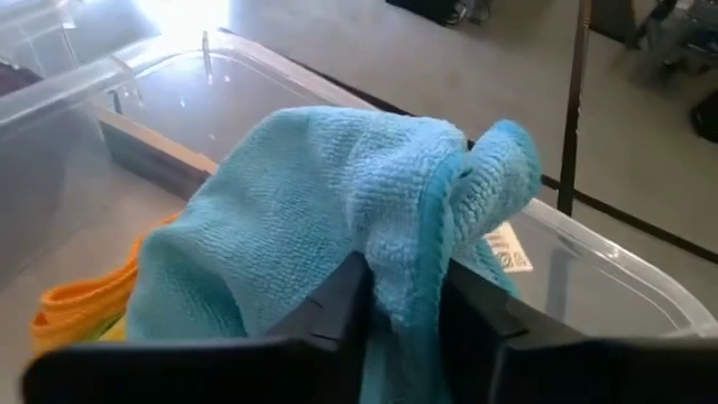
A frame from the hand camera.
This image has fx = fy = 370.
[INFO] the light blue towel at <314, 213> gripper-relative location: Left by 2.7 centimetres, up by 1.2 centimetres, forward by 1.3 centimetres.
